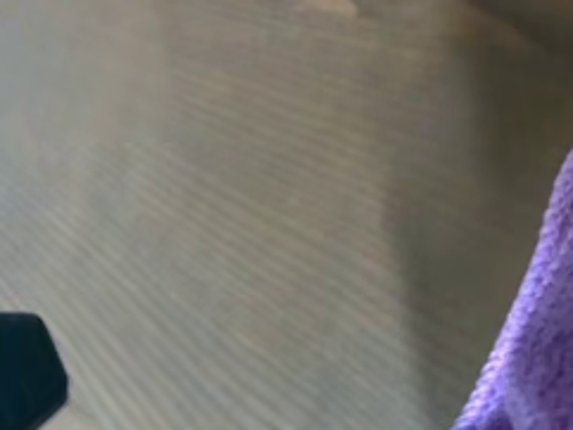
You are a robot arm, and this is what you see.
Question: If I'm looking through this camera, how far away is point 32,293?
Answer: 413 mm.

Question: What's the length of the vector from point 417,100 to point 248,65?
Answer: 91 mm.

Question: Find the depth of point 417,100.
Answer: 224 mm.

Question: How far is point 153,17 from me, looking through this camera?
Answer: 362 mm.

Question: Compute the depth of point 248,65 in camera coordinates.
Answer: 296 mm.

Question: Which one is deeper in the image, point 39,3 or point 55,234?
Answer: Point 39,3.

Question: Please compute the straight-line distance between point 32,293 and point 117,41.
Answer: 130 mm.

